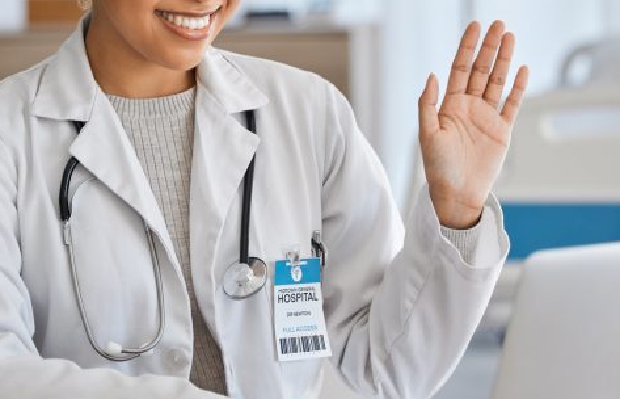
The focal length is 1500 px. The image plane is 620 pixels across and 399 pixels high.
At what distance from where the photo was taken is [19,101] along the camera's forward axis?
1.72 metres

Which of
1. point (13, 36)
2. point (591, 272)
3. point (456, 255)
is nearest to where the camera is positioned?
point (591, 272)

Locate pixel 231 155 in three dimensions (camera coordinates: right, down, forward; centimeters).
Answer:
(-9, -5, 175)

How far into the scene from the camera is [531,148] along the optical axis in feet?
10.5

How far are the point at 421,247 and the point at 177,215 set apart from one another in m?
0.31

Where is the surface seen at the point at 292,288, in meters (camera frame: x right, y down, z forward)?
(-0.02, 0.10, 1.65)

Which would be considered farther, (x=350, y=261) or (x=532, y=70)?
(x=532, y=70)

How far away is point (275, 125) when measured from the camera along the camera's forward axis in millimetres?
1794

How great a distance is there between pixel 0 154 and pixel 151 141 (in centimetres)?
20

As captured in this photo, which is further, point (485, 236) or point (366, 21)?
point (366, 21)

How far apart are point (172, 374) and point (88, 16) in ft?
1.51

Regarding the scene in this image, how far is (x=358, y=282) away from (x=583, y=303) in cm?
66

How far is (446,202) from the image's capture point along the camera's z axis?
1.56 m

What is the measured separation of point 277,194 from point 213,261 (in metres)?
0.12

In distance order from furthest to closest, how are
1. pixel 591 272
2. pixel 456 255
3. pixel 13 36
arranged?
pixel 13 36 → pixel 456 255 → pixel 591 272

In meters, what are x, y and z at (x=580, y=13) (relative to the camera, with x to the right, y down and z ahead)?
(0.94, -0.64, 5.25)

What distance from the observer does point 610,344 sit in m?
1.16

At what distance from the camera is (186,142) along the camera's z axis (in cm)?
179

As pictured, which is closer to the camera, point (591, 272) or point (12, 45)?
point (591, 272)

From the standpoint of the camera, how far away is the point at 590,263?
112 centimetres

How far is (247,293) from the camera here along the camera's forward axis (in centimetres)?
169

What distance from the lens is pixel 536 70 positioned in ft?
17.5

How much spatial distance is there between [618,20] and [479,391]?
5.21 ft
